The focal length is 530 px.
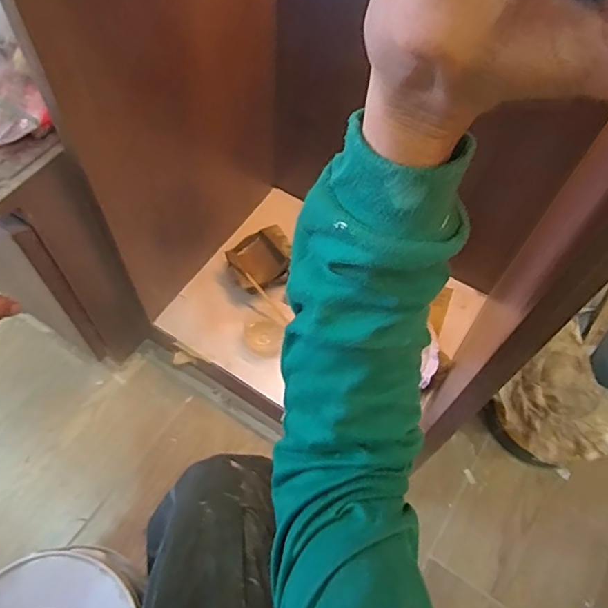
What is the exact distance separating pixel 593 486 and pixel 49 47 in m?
0.850

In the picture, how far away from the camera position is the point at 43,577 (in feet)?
1.599

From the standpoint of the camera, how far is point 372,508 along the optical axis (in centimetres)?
28.7

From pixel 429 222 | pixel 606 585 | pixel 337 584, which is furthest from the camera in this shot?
pixel 606 585

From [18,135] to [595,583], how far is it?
0.887 metres

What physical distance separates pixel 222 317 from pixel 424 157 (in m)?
0.631

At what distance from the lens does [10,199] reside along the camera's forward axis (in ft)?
1.605

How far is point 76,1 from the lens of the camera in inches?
16.59

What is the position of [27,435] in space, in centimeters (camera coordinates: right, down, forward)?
(-41.9, 19.9, 78.0)

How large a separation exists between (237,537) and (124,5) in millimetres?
467

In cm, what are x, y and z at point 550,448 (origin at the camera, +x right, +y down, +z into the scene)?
(28.7, 17.0, 62.1)

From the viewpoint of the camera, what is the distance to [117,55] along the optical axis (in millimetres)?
488

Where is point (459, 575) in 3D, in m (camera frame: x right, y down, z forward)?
(0.209, 0.367, 0.710)

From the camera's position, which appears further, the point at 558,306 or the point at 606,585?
the point at 606,585

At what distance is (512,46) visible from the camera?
0.469ft

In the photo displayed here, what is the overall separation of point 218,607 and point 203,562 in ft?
0.115

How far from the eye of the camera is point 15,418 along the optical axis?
79.1 centimetres

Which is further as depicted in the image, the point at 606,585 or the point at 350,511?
the point at 606,585

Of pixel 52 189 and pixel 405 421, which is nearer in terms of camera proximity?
pixel 405 421

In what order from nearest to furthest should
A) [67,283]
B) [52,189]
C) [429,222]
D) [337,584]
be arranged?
[429,222] < [337,584] < [52,189] < [67,283]

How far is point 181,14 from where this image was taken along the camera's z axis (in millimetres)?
530

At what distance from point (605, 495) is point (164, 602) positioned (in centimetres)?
63.8

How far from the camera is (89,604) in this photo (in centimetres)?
47.6
